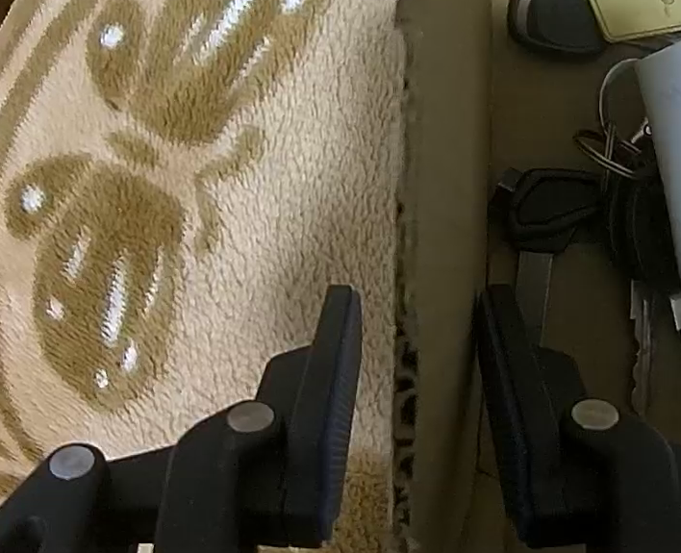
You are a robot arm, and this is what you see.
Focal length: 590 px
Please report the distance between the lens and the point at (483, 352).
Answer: ~10.0 cm
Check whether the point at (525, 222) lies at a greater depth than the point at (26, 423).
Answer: no
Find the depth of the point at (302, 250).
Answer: ~18.7 cm
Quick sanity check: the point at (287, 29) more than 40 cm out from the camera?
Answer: no
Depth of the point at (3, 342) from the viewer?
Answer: ~23.9 cm
